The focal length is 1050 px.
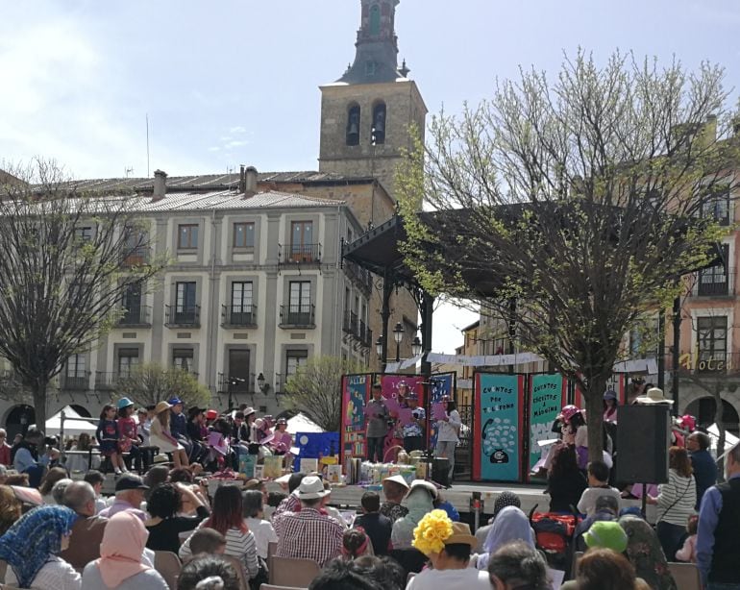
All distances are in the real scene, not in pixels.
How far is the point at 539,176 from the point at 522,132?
29.1 inches

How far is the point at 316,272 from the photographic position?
49.1 metres

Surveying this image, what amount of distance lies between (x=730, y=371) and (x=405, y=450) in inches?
985

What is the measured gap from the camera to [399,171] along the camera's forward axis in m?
18.0

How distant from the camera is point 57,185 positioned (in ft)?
86.6

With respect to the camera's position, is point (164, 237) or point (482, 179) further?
point (164, 237)

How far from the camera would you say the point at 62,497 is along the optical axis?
7996mm

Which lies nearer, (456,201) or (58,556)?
(58,556)

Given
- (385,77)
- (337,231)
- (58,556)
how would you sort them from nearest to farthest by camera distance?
(58,556) < (337,231) < (385,77)

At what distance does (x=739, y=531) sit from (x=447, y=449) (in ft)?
39.5

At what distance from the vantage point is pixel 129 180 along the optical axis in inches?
2472

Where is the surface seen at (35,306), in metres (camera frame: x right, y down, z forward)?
(-8.08, 0.27, 25.25)

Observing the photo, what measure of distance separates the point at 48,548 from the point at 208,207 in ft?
152

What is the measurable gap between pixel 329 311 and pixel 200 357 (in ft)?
21.2

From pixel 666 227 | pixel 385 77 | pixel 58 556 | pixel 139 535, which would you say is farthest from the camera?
pixel 385 77

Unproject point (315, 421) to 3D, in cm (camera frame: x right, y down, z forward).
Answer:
(-236, 548, 4538)

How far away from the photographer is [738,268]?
4100 centimetres

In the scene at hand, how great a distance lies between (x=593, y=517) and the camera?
7.88 metres

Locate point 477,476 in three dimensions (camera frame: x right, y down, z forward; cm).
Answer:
(193, 326, 1881)

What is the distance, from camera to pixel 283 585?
24.2 feet

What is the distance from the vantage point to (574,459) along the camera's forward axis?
33.9 feet

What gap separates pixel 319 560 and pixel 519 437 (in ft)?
36.9

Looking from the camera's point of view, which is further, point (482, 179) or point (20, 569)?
point (482, 179)
